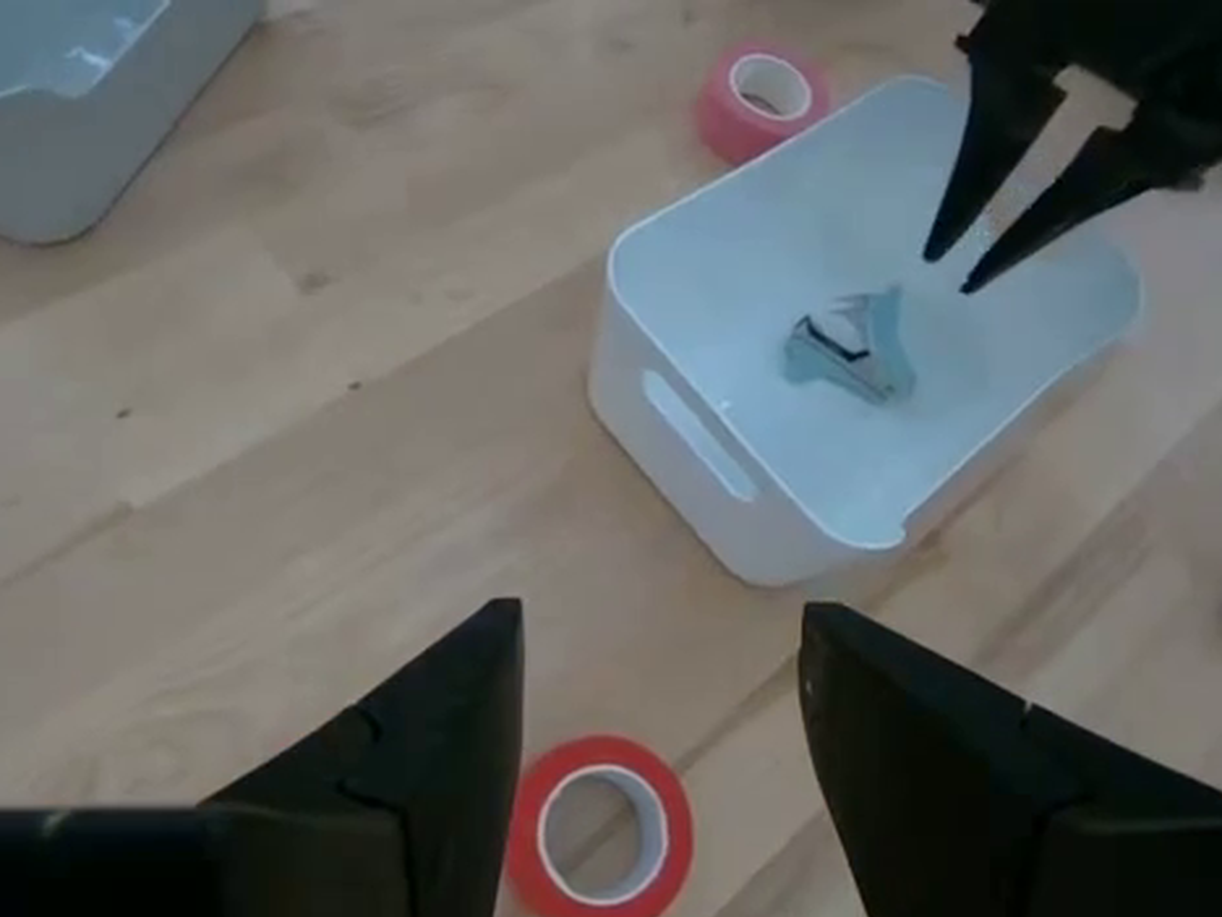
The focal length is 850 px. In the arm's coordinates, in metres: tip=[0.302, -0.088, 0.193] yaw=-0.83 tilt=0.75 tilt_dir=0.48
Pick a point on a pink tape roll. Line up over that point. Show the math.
Pink tape roll: at (763, 97)
Where the gripper would land: (471, 741)
Gap right in the picture ≈ 0.135 m
Gap up in the picture ≈ 0.317 m
Picture right, in the arm's axes = (cos(yaw), sin(yaw)) = (cos(-0.83), sin(-0.83)) = (0.675, -0.738)
Picture up, in the arm's axes = (-sin(yaw), cos(yaw)) = (0.738, 0.675)
Move = gap right × picture right + gap up × picture up = 0.135 × (0.675, -0.738) + 0.317 × (0.738, 0.675) = (0.325, 0.114) m
Target = tip + move = (0.302, -0.088) + (0.325, 0.114) = (0.627, 0.026) m
Distance to move = √(0.325² + 0.114²) = 0.344 m
Lined up before moving (within 0.02 m)? 0.344 ≥ 0.02, so no
